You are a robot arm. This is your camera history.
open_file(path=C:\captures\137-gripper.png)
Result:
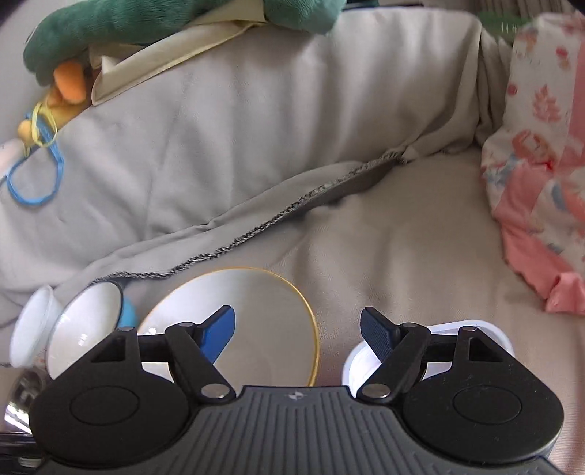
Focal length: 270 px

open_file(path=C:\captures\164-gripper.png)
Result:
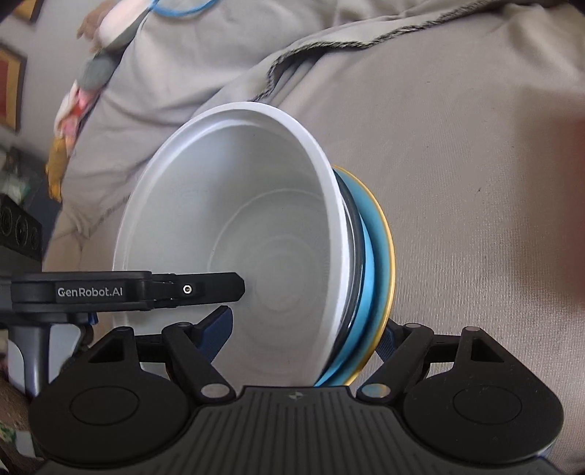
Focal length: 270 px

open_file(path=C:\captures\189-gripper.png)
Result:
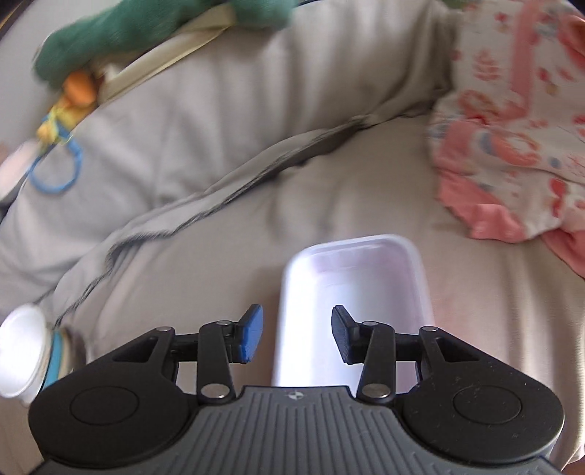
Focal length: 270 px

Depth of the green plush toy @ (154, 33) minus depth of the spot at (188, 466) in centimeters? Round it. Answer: 25cm
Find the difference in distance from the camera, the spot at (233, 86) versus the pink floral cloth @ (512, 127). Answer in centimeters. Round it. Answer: 17cm
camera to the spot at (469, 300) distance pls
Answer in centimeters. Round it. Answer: 21cm
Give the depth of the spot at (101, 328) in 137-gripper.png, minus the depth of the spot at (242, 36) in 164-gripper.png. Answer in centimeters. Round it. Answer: -11cm
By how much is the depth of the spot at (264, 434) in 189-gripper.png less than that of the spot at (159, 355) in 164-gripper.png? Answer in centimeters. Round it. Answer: 4cm
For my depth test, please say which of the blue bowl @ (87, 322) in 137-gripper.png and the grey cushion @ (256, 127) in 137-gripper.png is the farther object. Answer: the grey cushion
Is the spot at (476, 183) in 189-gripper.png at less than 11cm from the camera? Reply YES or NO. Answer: NO
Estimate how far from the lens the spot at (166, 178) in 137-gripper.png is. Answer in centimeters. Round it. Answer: 36cm
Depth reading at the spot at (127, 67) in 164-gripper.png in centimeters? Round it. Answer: 41cm
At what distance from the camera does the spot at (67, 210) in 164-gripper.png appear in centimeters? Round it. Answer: 102cm
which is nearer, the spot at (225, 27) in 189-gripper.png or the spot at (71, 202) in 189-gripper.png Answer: the spot at (225, 27) in 189-gripper.png
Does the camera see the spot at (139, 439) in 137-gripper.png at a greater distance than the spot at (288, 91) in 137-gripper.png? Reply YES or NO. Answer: NO
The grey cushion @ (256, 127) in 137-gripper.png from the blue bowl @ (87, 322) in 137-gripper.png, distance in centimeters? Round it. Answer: 34cm
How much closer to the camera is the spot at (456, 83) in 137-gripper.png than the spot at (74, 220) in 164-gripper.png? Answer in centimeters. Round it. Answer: 71cm
